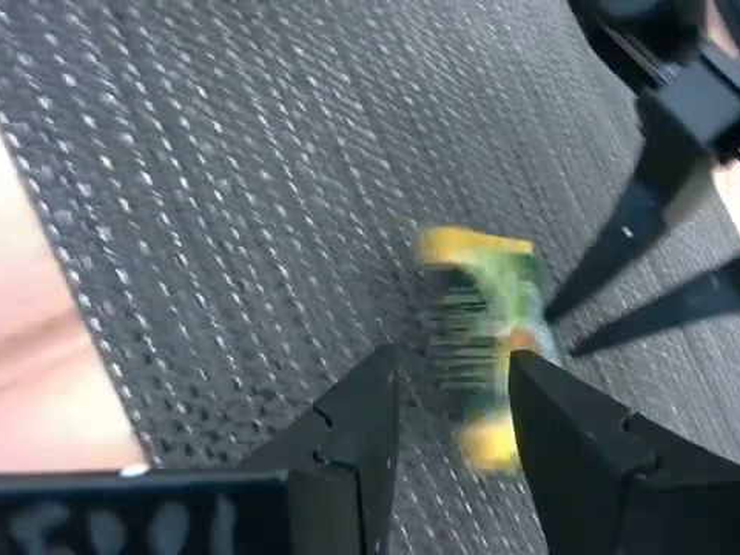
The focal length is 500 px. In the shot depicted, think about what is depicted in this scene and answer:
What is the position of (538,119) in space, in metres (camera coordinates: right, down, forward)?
(0.076, -0.071, 0.218)

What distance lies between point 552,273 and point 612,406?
123mm

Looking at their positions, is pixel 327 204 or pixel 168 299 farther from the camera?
pixel 327 204

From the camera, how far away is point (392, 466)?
0.298 feet

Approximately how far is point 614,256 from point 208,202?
121 millimetres

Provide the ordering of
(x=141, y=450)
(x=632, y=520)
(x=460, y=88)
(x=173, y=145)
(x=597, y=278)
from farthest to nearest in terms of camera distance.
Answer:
(x=460, y=88) > (x=597, y=278) > (x=173, y=145) > (x=141, y=450) > (x=632, y=520)

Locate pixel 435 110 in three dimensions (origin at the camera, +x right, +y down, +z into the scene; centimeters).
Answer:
(2.4, -6.1, 18.2)

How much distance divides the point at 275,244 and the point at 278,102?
44 mm

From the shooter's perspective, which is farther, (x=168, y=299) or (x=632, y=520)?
(x=168, y=299)

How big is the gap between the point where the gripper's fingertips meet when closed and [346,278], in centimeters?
4.7

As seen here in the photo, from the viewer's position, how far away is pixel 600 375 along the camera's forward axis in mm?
188

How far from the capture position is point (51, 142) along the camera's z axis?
0.113 metres

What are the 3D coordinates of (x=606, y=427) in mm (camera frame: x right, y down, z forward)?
(34, 21, 68)

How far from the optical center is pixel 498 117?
20.2 cm

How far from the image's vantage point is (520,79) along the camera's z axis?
22.0 centimetres

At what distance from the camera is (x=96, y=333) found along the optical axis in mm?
107

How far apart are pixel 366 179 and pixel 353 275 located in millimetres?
32

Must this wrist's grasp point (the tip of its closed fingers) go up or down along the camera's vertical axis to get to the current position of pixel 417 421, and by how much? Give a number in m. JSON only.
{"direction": "down", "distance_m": 0.020}

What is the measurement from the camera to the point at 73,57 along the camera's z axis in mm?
121

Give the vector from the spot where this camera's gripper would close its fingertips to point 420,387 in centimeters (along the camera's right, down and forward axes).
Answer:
(-0.6, 1.2, 3.5)

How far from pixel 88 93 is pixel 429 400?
0.115 meters

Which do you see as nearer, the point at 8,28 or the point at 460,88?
the point at 8,28

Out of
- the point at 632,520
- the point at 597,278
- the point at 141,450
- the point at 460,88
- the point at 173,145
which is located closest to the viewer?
the point at 632,520

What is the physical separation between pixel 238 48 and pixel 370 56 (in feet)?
0.156

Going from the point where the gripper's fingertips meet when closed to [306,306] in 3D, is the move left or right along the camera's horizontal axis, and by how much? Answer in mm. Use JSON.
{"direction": "left", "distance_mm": 37}

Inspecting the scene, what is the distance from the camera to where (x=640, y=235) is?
0.488 feet

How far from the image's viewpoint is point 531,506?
0.151 metres
